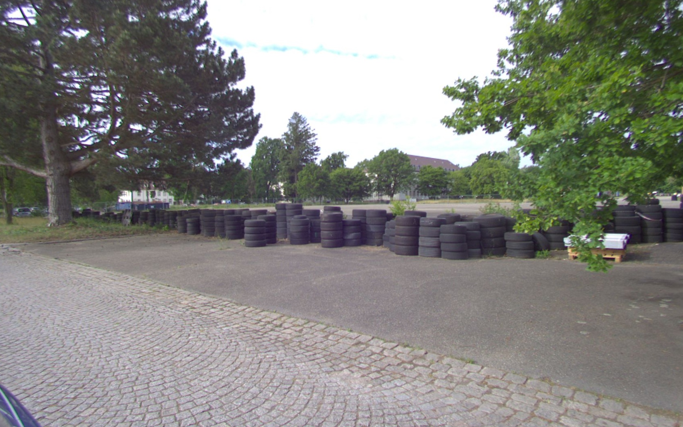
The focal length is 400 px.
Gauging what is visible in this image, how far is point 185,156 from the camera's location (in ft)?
78.3

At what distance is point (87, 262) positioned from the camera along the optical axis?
1038cm

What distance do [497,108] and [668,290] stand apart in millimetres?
3958

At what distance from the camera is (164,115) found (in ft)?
51.5

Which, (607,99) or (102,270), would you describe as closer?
(607,99)

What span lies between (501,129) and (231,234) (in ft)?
39.9

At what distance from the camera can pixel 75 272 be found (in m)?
9.24

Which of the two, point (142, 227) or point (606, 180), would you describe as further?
point (142, 227)

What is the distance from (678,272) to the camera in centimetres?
776

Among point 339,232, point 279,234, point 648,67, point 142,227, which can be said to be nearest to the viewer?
point 648,67

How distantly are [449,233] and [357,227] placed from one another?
3.45 meters

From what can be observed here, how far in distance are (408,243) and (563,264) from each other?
11.4 ft

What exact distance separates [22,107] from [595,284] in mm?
18869

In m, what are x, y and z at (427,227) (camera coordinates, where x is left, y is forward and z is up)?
(-2.16, 10.23, -0.34)

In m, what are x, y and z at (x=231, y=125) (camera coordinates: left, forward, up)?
(5.71, 20.77, 4.47)

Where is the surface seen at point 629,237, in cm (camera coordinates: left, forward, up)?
(-664, 959, -54)

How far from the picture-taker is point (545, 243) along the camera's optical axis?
32.7 ft

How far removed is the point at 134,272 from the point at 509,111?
8.08 m

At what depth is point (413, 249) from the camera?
10.7 meters

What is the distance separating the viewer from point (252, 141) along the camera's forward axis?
69.2ft

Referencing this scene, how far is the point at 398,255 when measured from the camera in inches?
425

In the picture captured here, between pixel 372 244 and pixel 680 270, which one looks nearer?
pixel 680 270

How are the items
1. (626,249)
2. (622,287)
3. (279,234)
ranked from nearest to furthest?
(622,287) → (626,249) → (279,234)
